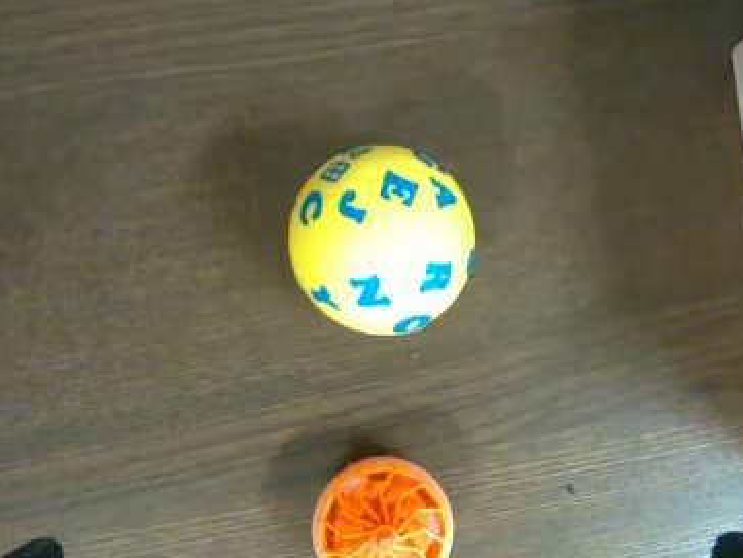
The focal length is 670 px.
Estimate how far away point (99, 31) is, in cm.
27.4
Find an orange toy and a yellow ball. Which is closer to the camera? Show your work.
Orange toy: pixel (381, 528), depth ≈ 24.0 cm
Yellow ball: pixel (381, 229), depth ≈ 21.0 cm
Depths: 21.0 < 24.0
Answer: yellow ball
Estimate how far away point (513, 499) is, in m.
0.272
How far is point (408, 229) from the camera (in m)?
0.212
